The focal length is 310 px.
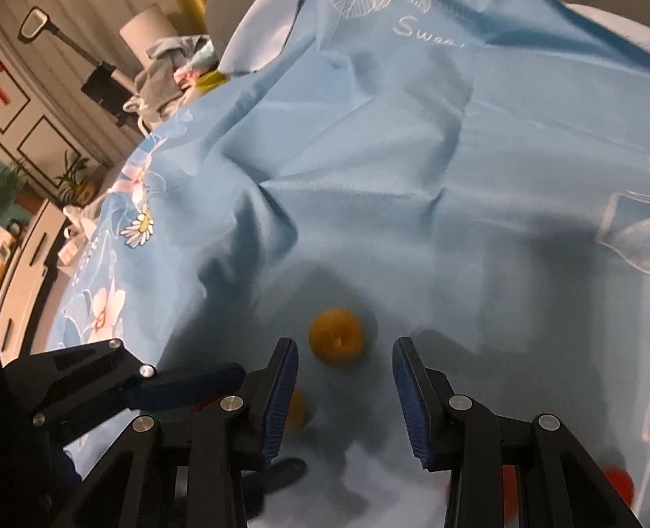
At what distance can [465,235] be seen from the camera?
0.135 m

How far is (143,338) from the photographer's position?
0.658 ft

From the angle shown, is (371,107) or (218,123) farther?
(218,123)

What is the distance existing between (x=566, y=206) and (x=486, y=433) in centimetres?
10.7

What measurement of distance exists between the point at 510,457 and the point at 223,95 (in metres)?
0.459

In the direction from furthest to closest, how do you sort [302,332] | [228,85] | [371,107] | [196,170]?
[228,85] → [196,170] → [371,107] → [302,332]

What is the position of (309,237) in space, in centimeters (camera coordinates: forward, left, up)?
(18.6, 1.0, 1.6)

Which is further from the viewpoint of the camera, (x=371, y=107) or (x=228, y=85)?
(x=228, y=85)

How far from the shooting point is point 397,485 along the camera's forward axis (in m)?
0.105

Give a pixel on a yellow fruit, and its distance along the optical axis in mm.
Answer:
(336, 336), 129 mm

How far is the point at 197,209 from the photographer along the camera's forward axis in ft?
0.705

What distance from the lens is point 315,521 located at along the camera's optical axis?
0.106 metres

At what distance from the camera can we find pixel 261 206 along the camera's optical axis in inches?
7.06

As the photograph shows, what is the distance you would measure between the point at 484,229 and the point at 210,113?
34.9cm

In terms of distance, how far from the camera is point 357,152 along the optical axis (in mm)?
171

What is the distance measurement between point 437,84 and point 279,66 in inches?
8.57

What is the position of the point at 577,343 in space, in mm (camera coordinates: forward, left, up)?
(99, -113, -36)

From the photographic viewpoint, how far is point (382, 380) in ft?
0.433
